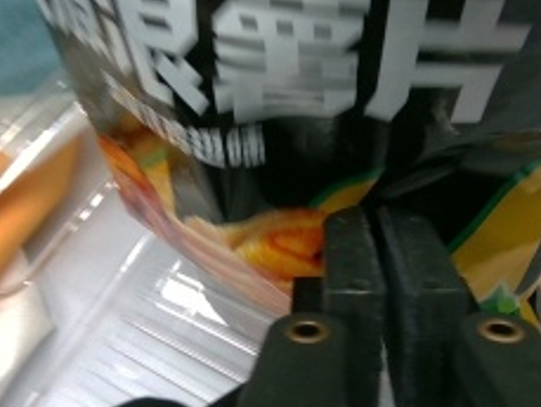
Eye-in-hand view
Which one is deeper in the image, the spot at pixel (249, 320) or the spot at pixel (291, 349)?
The spot at pixel (249, 320)

Which one is deeper in the image, the spot at pixel (109, 308) or the spot at pixel (67, 152)?
The spot at pixel (67, 152)

I want to know how far the spot at pixel (98, 370) is from the camera. I need it in centimeters.
18.5 centimetres

Camera distance of the spot at pixel (22, 384)? I need it in centimeters.
18.8 centimetres

does the camera sit more than 40 centimetres from the spot at pixel (1, 337)
No

